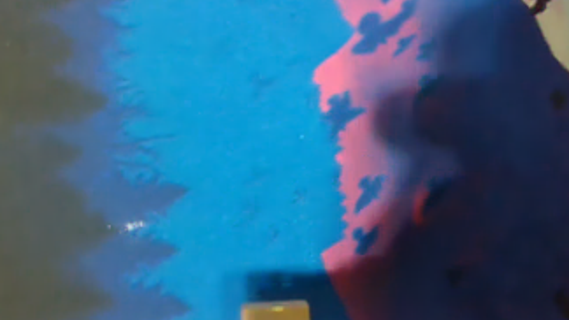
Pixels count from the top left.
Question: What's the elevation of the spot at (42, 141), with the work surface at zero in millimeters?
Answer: Its height is 0 mm.

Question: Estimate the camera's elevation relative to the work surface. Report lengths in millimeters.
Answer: It's 329 mm up.

